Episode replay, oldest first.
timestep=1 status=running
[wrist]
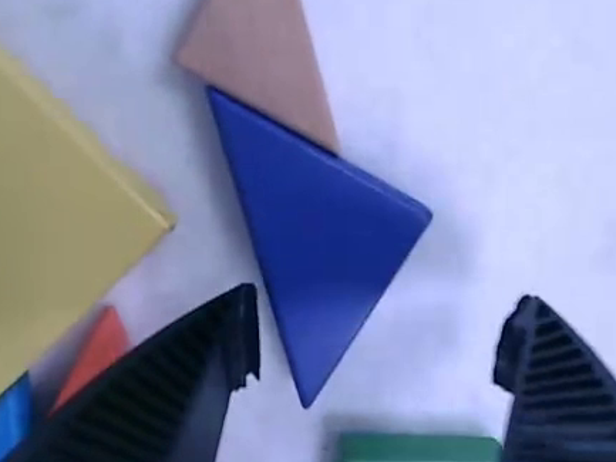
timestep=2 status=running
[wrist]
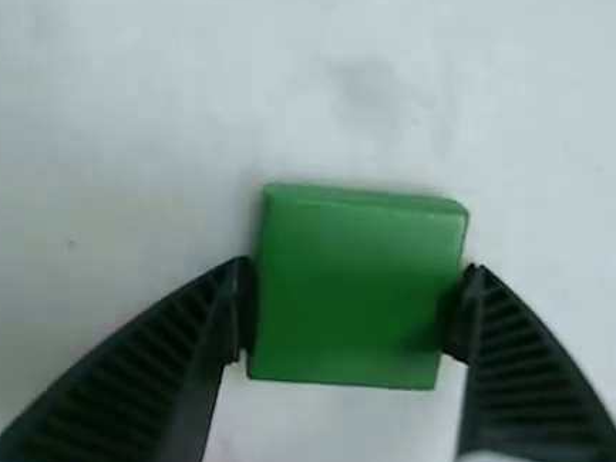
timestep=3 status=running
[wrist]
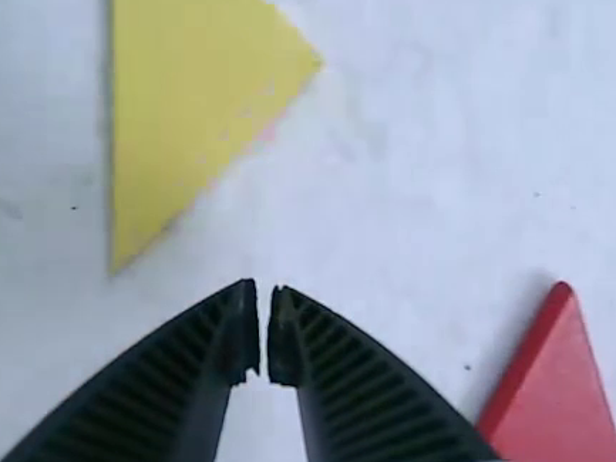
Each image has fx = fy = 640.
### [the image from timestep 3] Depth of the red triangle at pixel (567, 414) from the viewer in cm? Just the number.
15.3

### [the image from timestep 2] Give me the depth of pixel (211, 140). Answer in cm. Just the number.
10.2

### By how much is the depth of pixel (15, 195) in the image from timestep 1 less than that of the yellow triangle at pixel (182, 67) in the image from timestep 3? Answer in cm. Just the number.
2.8

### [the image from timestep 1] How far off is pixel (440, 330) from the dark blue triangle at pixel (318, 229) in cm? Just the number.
3.3

